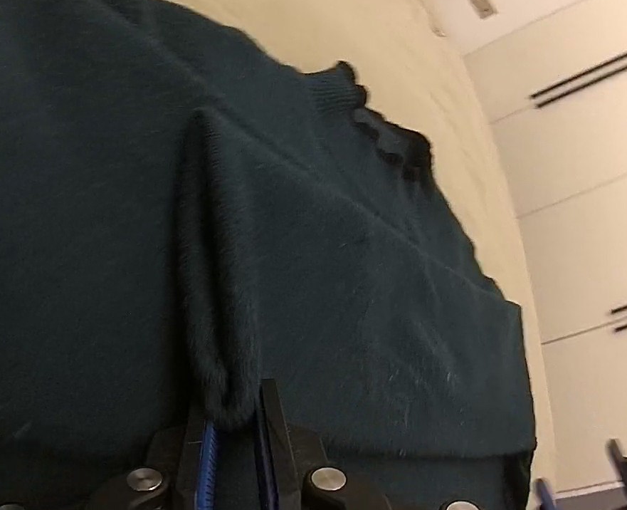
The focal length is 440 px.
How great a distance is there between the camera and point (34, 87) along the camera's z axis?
0.084 m

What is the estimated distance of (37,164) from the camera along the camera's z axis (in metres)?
0.080

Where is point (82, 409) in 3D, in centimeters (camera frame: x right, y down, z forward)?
(-4.4, 3.0, 7.4)

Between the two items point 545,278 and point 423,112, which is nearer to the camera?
point 423,112

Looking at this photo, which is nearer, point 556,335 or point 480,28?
point 556,335

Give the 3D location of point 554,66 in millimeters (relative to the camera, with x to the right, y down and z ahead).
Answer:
(1240, -939, 1835)

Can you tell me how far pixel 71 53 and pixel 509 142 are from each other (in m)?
2.091

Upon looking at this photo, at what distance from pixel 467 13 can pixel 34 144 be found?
2.428 metres

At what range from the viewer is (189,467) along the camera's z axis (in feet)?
0.232

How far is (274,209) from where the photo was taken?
14.3 centimetres

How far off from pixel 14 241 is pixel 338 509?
7.8 cm

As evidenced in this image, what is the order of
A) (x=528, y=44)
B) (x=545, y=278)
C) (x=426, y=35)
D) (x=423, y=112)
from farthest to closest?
(x=528, y=44)
(x=545, y=278)
(x=426, y=35)
(x=423, y=112)

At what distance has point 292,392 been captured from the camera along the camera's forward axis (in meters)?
0.137

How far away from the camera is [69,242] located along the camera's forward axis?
0.082m

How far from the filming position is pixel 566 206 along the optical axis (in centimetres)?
159.7

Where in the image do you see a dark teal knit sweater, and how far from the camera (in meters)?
(75, 221), 0.085 meters

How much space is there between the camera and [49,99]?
8.6 cm

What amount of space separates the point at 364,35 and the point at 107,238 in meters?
0.397
